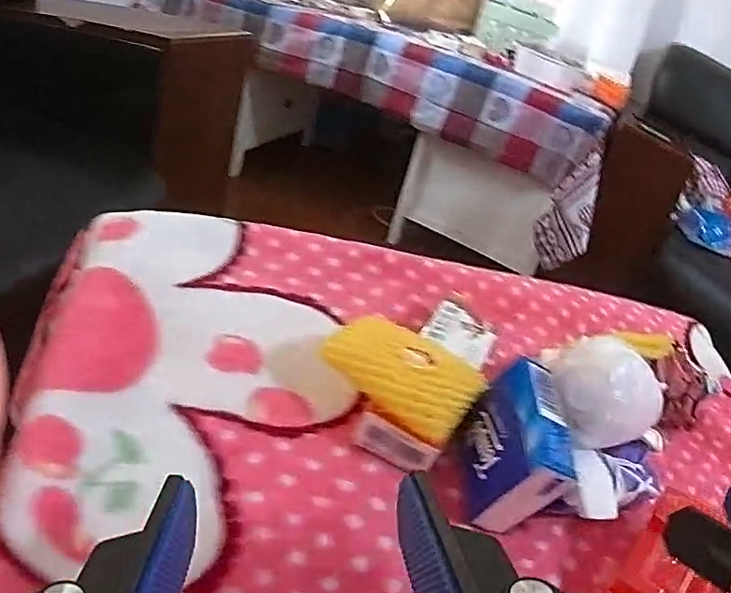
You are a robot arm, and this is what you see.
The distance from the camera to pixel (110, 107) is 77.1 cm.
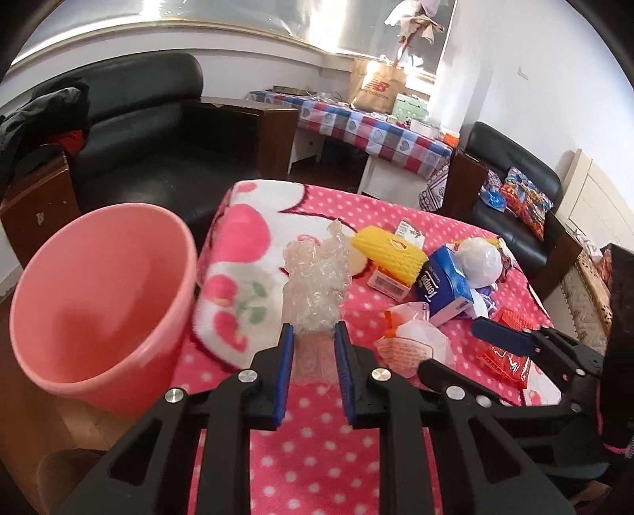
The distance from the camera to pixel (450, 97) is 118.1 cm.
